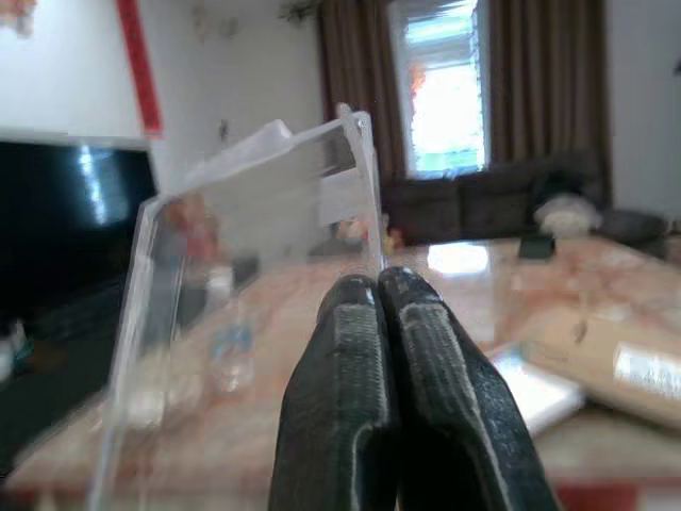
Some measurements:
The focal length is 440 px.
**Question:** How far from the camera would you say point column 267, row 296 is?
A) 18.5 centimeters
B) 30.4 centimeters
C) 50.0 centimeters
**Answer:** A

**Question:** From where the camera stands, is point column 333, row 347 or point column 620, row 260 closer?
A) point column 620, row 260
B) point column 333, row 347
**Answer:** B

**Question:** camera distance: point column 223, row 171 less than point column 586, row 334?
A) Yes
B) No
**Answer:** A

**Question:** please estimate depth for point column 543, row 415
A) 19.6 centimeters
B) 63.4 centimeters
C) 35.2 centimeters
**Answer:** C

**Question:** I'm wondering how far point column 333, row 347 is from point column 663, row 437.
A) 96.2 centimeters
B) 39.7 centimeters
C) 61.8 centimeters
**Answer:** B

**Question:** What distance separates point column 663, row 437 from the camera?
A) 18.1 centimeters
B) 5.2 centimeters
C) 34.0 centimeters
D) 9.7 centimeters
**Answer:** C

